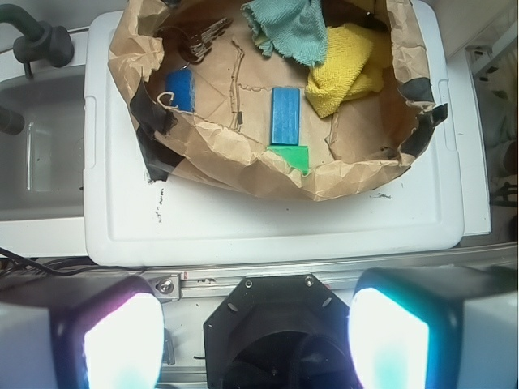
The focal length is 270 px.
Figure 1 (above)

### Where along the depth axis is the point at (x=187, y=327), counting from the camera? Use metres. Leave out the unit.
0.274

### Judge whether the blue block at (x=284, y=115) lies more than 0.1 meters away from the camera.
yes

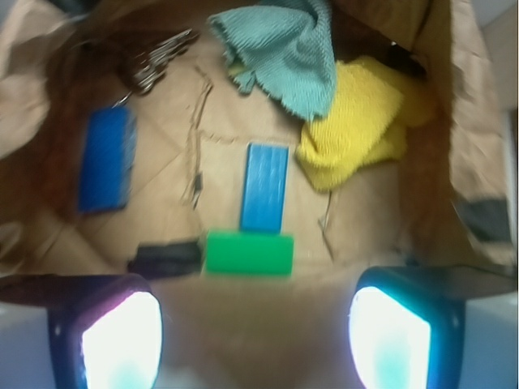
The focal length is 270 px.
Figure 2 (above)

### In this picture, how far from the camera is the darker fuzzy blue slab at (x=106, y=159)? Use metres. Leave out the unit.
0.180

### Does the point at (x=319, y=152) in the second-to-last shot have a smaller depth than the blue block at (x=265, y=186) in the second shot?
no

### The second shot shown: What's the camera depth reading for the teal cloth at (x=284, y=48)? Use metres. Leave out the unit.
0.175

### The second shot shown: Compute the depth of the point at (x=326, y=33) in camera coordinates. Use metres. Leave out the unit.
0.158

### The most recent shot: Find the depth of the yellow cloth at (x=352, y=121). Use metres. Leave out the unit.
0.169

